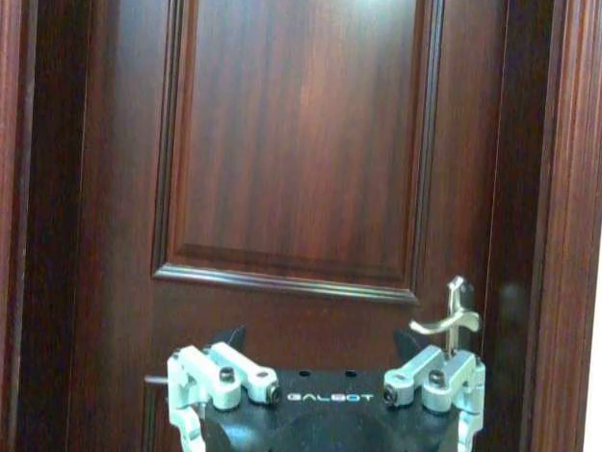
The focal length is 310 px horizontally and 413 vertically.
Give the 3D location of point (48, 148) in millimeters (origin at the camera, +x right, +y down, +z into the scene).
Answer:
(-337, -77, 416)

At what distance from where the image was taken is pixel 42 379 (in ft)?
1.404

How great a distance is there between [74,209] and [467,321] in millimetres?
612

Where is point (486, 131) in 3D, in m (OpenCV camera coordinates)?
(0.316, -0.120, 0.521)

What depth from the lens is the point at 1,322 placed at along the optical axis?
377mm

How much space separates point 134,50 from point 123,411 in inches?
16.76

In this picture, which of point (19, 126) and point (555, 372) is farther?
point (555, 372)

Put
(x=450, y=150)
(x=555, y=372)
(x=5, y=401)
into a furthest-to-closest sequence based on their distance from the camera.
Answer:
(x=450, y=150) → (x=555, y=372) → (x=5, y=401)

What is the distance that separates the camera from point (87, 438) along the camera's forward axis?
1.593ft

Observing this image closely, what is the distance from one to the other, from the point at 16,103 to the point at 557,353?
733 mm

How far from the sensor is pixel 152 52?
48.8cm

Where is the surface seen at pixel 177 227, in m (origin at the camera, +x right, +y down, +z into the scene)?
(-0.195, 0.002, 0.493)

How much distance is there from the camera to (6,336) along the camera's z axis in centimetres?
37.9

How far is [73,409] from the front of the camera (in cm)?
48.3

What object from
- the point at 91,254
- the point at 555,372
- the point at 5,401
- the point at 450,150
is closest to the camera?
the point at 5,401

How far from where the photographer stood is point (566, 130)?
41.8 cm

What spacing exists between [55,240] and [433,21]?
634mm

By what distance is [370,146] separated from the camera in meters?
0.511

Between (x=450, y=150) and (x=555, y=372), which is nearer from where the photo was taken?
(x=555, y=372)

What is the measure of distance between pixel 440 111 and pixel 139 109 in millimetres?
489

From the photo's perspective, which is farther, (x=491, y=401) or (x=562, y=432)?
(x=491, y=401)

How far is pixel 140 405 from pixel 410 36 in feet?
2.065

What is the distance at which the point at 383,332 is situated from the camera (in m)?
0.512
